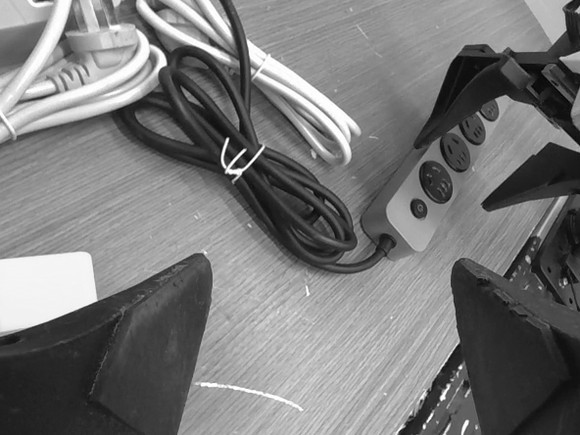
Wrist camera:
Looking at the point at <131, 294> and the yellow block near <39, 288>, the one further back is the yellow block near <39, 288>.
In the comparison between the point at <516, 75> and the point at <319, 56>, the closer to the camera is the point at <516, 75>.
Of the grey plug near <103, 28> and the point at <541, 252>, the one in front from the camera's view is the grey plug near <103, 28>.
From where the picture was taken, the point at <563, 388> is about seventy millimetres away.
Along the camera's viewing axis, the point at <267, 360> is two hundred fifty-eight millimetres out.
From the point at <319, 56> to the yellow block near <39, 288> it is two hundred sixty-nine millimetres.
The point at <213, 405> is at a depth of two hundred thirty-seven millimetres.
